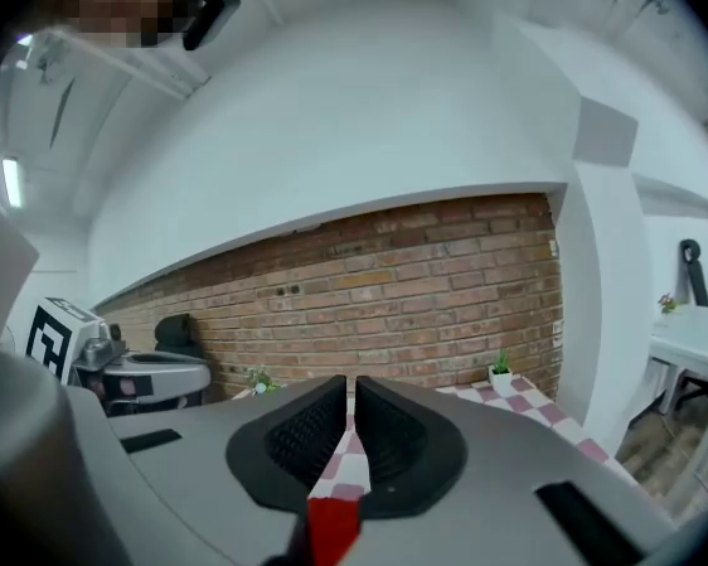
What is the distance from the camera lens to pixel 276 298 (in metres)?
0.768

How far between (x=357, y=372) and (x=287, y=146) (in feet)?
2.931

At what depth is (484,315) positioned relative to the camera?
59.8cm

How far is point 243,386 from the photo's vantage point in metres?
0.822

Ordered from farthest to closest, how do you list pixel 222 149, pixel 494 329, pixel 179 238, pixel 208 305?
pixel 208 305 → pixel 179 238 → pixel 222 149 → pixel 494 329

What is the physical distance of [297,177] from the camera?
587 mm

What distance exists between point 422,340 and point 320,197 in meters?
0.602

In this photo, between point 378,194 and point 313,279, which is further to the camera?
point 313,279

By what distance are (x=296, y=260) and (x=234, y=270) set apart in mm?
343

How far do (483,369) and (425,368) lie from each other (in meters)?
0.225

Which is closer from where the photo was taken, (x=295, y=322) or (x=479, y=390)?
(x=479, y=390)

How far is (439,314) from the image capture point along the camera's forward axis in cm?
63.4

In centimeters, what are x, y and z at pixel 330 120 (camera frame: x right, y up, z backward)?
(-8.3, 58.4, -56.0)

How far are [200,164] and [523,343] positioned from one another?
1625 mm

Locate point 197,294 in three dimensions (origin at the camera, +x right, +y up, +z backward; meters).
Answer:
(-0.876, -0.062, -0.886)

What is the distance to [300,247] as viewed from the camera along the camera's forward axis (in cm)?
74.1

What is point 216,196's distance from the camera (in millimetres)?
671

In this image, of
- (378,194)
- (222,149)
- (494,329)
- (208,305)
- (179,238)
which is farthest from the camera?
(208,305)

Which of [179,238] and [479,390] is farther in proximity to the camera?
[179,238]

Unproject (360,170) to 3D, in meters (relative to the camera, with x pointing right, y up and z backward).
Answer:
(0.022, 0.350, -0.543)

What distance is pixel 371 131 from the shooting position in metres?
0.533

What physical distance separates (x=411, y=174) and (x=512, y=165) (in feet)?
1.112

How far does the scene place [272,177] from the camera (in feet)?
1.995
